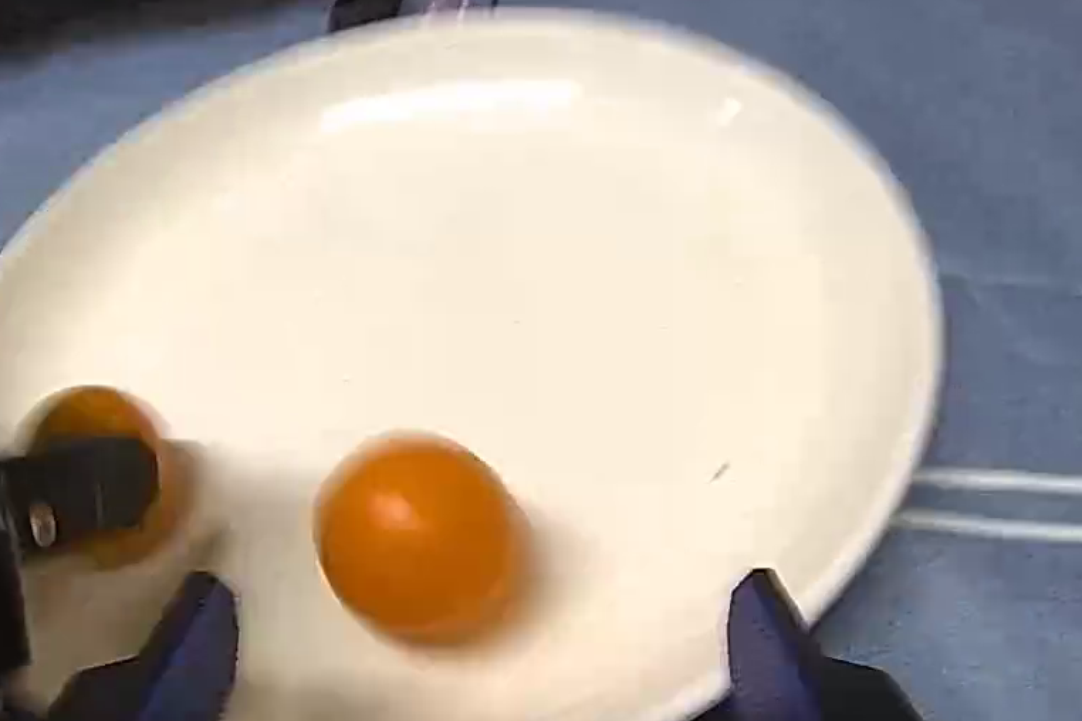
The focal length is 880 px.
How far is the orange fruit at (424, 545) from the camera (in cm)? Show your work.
True size ≈ 3.6 cm
Opposite edges: (350, 613), (499, 479)
Size in pixels = √((499 − 350)² + (613 − 479)²) = 200 px
Depth = focal length × true size ÷ size in pixels = 880 × 3.6 ÷ 200 = 15.8 cm
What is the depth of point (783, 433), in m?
0.185
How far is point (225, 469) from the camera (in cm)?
21.0
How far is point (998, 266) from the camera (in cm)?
21.7
